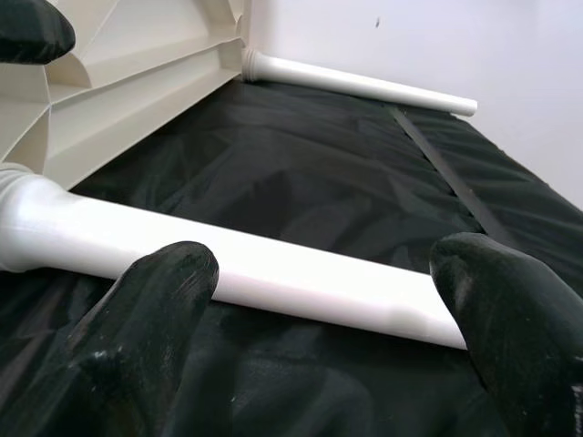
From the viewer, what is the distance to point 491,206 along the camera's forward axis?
282 millimetres

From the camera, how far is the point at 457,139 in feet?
1.504

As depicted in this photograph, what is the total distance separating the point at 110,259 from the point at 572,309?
0.148 meters

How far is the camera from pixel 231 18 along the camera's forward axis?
1.577 feet

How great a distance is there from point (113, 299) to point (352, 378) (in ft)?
0.315

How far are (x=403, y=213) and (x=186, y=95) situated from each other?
25.8 centimetres

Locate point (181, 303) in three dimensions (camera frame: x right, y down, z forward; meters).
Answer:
(-0.023, 0.020, 0.076)

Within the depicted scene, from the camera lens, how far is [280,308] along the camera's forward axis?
0.149 meters

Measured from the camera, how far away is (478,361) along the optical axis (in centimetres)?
7.6

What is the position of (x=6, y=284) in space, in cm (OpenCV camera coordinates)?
(-11.4, 3.1, 14.4)

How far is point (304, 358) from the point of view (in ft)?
0.446

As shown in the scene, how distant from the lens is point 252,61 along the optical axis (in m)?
0.541

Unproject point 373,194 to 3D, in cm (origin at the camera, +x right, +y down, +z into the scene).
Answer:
(5.9, -1.0, 26.9)

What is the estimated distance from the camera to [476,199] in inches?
11.47

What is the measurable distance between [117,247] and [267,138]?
0.216 meters

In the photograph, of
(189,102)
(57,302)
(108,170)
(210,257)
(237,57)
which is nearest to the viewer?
(210,257)

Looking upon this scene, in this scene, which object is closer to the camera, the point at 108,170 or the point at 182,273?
the point at 182,273

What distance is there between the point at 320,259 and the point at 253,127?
0.238 m

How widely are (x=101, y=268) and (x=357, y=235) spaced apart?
0.134 m

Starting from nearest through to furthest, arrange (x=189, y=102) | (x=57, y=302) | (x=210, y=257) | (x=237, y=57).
(x=210, y=257)
(x=57, y=302)
(x=189, y=102)
(x=237, y=57)

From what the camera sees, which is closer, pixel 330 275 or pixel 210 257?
pixel 210 257

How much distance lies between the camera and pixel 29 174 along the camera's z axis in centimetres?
15.4

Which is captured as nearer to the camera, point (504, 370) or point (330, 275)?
point (504, 370)
